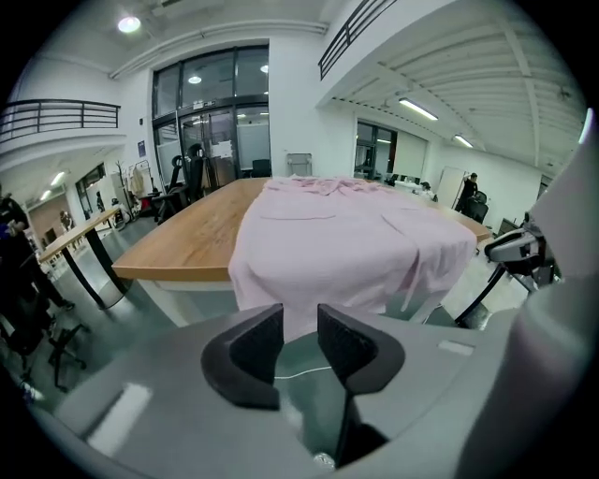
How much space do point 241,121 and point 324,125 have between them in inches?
86.74

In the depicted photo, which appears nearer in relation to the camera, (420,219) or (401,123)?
(420,219)

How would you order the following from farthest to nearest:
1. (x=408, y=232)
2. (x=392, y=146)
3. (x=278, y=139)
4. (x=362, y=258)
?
(x=392, y=146) → (x=278, y=139) → (x=408, y=232) → (x=362, y=258)

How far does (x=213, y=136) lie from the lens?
3017mm

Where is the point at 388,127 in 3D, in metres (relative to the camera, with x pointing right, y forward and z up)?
(2.963, 3.425, 3.551)

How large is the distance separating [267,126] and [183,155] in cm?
250.0

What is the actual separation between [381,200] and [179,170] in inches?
92.20

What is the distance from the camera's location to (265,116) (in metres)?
3.034

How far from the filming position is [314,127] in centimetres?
312.8

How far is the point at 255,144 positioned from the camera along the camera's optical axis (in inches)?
133.19

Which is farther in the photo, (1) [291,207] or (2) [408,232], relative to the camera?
(1) [291,207]

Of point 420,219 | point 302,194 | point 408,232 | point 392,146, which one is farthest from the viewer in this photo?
point 392,146

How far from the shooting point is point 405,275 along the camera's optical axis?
0.607 ft

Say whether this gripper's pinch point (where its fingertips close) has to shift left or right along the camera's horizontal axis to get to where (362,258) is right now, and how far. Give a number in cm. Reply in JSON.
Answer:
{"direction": "right", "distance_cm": 7.5}

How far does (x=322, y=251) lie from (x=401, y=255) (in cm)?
11.8

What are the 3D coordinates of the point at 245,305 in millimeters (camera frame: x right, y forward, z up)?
(-62, 153, -82)

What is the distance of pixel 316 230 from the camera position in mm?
218

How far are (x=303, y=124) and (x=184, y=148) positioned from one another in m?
3.367

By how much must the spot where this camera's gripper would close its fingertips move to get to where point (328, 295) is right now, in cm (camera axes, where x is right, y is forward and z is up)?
(3.1, 5.5, -1.9)

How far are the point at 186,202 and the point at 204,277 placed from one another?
4.966 feet

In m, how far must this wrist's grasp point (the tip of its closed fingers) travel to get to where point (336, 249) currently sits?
0.087

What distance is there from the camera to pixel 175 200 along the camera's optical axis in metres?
1.107

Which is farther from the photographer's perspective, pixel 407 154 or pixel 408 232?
pixel 407 154

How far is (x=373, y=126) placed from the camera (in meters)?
3.498

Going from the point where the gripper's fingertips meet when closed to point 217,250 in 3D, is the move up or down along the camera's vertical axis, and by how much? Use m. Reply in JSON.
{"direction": "up", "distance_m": 0.035}

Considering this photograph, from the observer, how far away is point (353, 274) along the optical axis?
0.551ft

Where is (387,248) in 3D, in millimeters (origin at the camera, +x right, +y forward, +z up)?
(126, 177, -16)
